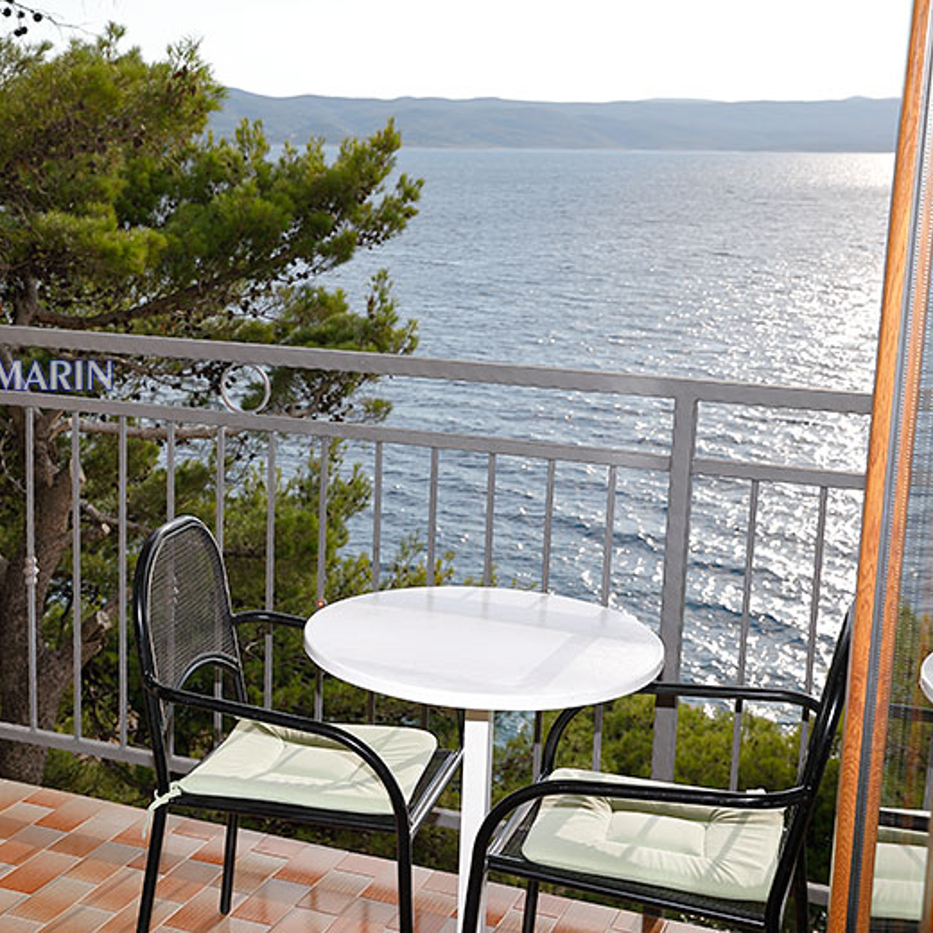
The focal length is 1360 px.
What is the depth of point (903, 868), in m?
1.606
